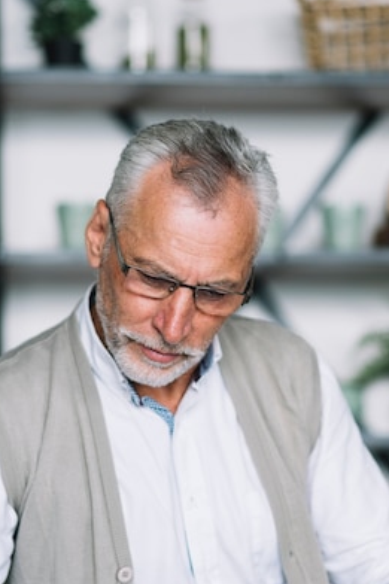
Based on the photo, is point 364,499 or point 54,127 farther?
point 54,127

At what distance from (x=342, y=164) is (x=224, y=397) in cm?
222

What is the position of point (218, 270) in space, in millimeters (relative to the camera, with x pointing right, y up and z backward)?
(31, 28, -1754)

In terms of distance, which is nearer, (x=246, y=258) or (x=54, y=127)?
(x=246, y=258)

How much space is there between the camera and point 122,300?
70.7 inches

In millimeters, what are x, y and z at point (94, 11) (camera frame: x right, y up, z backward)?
(-283, 794, -3834)

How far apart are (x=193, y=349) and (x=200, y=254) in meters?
0.15

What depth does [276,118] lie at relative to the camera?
4085mm

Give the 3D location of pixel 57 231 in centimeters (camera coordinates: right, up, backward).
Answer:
(-41, 18, -404)

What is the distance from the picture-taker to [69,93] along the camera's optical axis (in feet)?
12.7

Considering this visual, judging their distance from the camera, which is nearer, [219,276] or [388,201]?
[219,276]

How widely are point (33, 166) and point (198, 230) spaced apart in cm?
237

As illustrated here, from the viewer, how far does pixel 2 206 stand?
13.1ft

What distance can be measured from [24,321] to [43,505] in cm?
232

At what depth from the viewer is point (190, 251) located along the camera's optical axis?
173 cm

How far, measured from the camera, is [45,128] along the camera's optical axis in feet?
13.2

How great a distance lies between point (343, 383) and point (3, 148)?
3.99 ft

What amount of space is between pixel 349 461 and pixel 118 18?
2.41 metres

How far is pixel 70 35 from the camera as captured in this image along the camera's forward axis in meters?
3.83

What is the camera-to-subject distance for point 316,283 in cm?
410

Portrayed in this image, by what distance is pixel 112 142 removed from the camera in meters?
4.05
